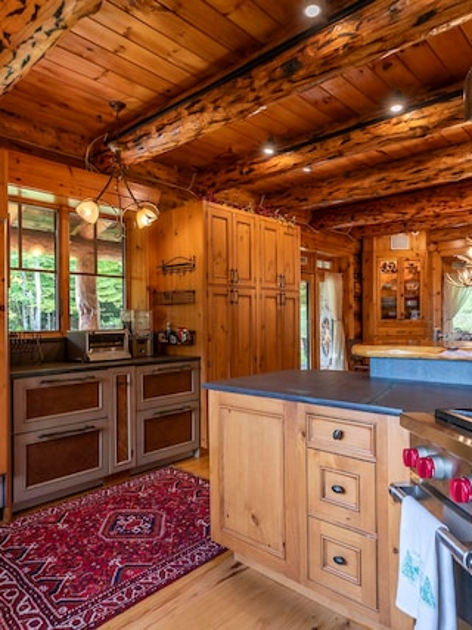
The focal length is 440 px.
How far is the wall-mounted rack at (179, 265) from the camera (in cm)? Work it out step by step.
Endpoints: (158, 267), (196, 264)
Real size: about 35.9 cm
Size in pixels = sqrt((196 - 158)^2 + (267 - 264)^2) = 38 px
Distance = focal length * real size / size in pixels = 440 * 35.9 / 38 = 415.7 cm
